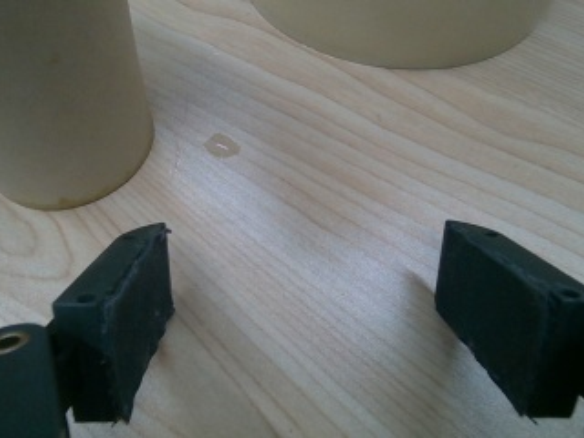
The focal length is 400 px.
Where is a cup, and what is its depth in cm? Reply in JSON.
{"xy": [395, 33], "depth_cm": 13.8}
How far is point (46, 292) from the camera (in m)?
0.105
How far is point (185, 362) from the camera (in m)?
0.097
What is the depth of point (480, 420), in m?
0.090
